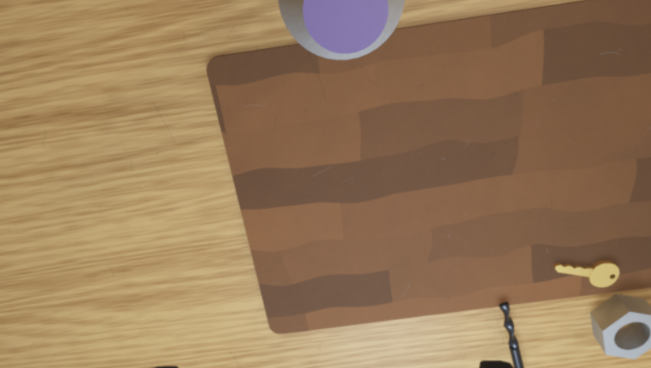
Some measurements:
64 centimeters — is the key at pixel (x=593, y=272) closer than that to the camera? Yes or no?
Yes
What's the range from the camera to the bottle at pixel (x=340, y=16)? Tell me briefly.
20.1 centimeters or so.
Distance between the key at pixel (x=593, y=272) and the nut at pixel (x=630, y=334) please
Tell me briefly.
Approximately 6.4 centimeters.
Estimate the real-world distance between the surface at (x=181, y=279) and the bottle at pixel (x=340, y=16). Tell me briefly.
About 24.9 centimeters apart.
Which lies at the greater depth: the surface at (x=2, y=49) or the surface at (x=285, y=269)? Tell me briefly.
The surface at (x=285, y=269) is the more distant one.
From the camera's point of view, how much farther is the surface at (x=181, y=279) than the surface at (x=195, y=47)? Tell me briefly.
The surface at (x=181, y=279) is farther by 6.9 centimeters.
What's the distance to the nut at pixel (x=630, y=334) from the camera position? Tell me briefly.
Approximately 40.6 centimeters.
